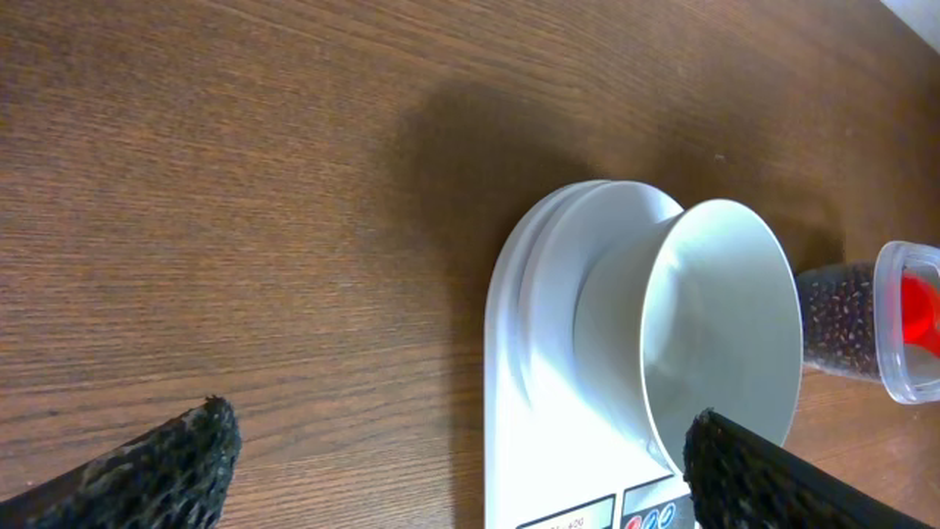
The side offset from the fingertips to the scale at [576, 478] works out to 5.2 centimetres right.
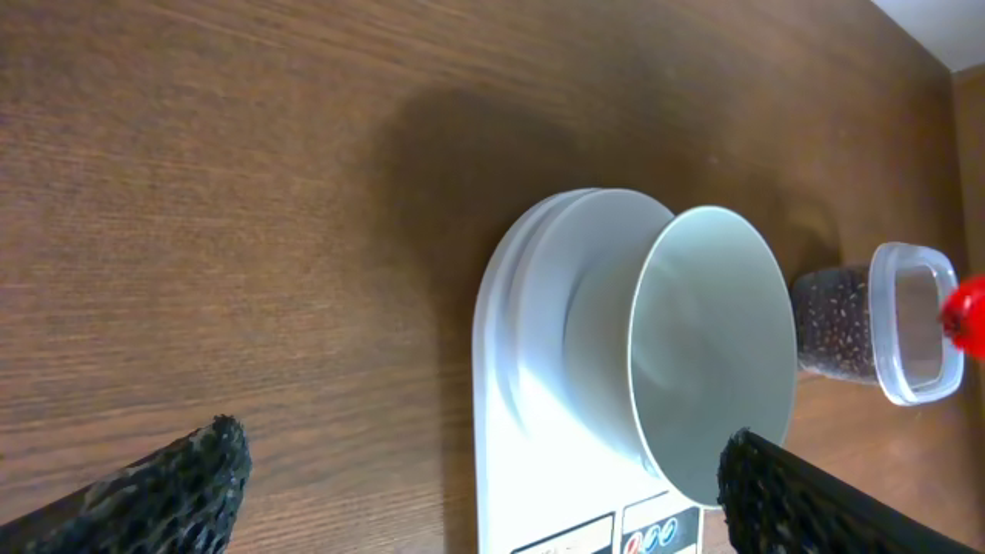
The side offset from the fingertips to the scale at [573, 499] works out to 3.8 centimetres right.
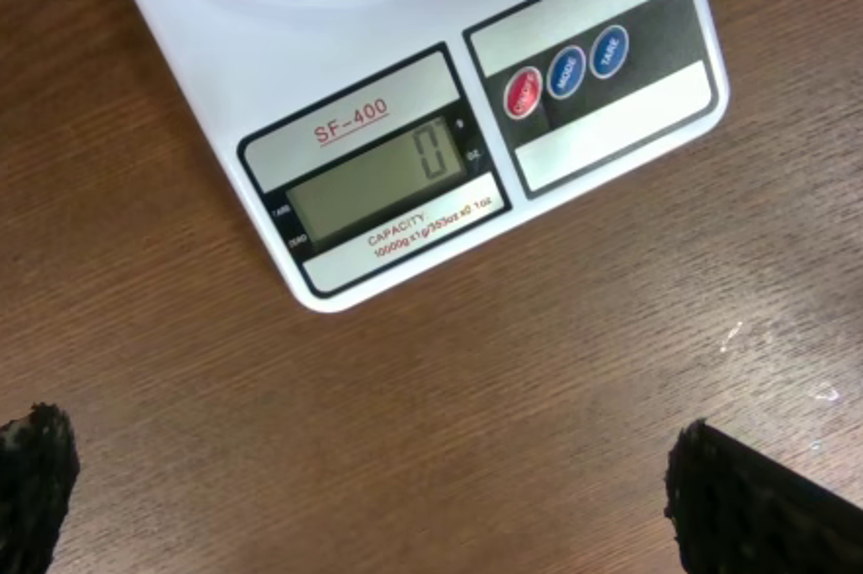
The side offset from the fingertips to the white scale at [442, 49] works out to 1.7 centimetres right.
